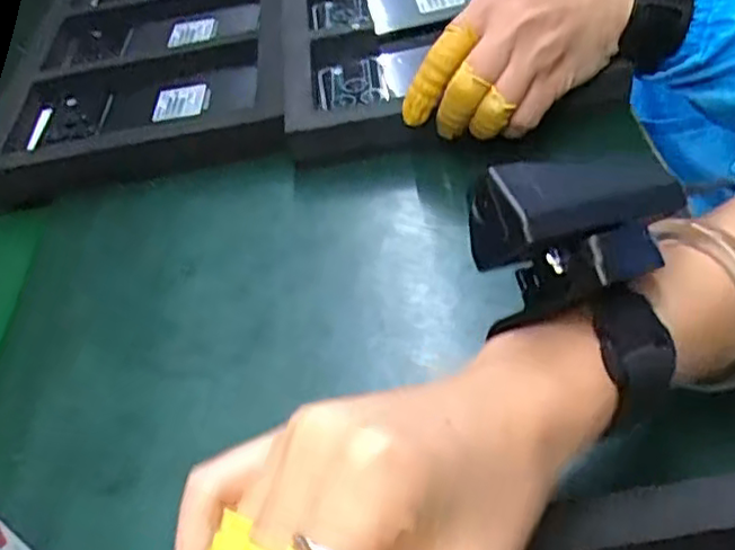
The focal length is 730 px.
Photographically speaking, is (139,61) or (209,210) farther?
(139,61)

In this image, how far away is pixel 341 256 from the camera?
0.413 m

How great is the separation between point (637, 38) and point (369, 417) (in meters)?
0.355

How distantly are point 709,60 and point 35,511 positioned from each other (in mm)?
438

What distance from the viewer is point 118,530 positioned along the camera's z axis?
316 mm

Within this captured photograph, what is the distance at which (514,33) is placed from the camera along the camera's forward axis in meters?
0.404

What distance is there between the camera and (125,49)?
609mm

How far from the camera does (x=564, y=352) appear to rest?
23.6 cm

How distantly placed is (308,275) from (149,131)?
19.0 centimetres

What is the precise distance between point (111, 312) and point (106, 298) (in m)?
0.014

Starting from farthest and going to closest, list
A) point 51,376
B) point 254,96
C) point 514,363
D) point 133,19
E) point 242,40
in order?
point 133,19
point 242,40
point 254,96
point 51,376
point 514,363

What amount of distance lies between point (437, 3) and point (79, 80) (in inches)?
11.54

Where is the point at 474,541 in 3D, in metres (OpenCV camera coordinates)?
(0.027, 0.068, 0.188)

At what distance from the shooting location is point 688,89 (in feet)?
1.509

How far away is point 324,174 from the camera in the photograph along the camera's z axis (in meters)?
0.467

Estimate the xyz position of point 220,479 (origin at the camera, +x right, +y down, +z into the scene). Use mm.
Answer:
(-43, 59, 212)

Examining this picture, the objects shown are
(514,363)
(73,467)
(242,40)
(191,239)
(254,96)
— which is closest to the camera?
(514,363)

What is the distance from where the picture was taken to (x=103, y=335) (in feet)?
1.311

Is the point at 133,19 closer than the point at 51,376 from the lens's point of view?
No

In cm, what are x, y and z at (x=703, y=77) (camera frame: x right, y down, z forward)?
(20.7, -12.2, 44.9)

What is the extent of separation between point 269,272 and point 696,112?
11.56 inches

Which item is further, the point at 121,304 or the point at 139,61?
the point at 139,61

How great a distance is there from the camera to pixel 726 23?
42.9 cm
